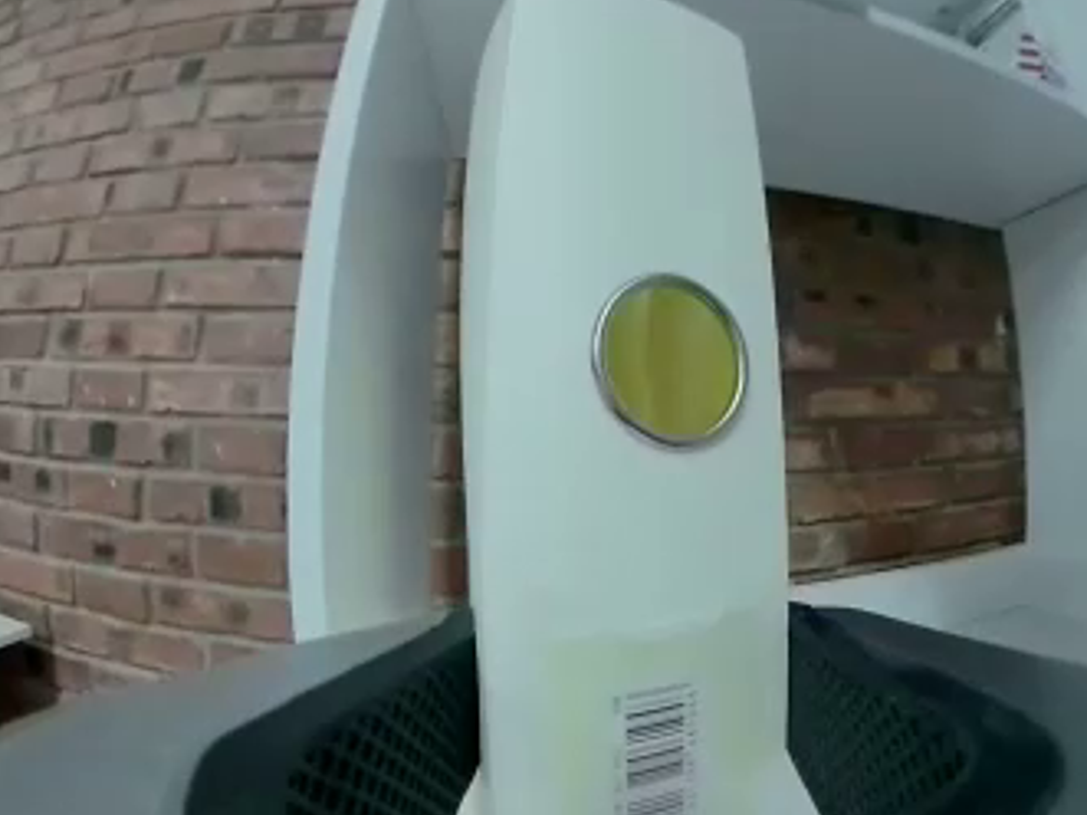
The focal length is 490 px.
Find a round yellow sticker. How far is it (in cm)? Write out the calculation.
Position in the image: (674, 356)
Edge pixels: (671, 274), (671, 445)
Span in pixels = 445 − 274 = 171 px
Actual span ≈ 2.9 cm
Depth = focal length × actual span / span in pixels = 490 × 2.9 / 171 = 8.3 cm
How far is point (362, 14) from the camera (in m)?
0.205
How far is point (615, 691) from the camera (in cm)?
6.9
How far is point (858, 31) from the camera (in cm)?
27.6
